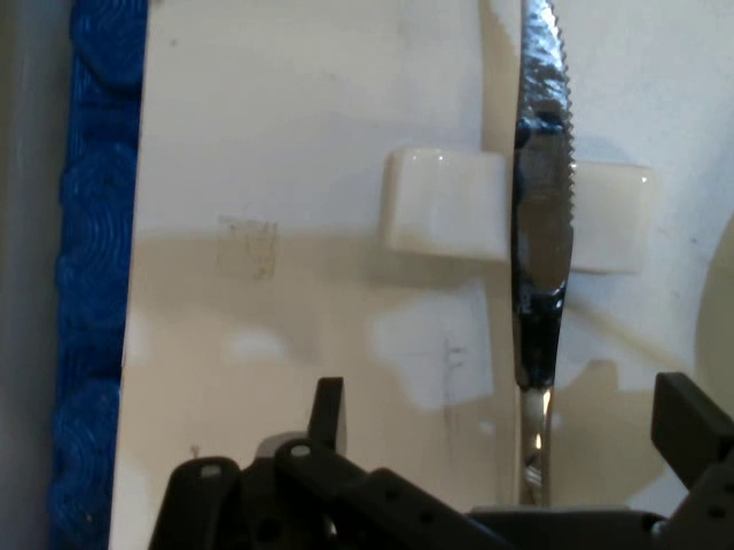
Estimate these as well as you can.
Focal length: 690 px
What's the depth to point <321, 465>?
Approx. 0.120 m
Does point <660, 473> fall at a range of less than 0.49 m from the camera?
Yep
How far away does point <187, 403> sit from the point where this was shot?
Approx. 0.228 m
What is the distance between the camera and point <349, 272>?
Approx. 0.220 m
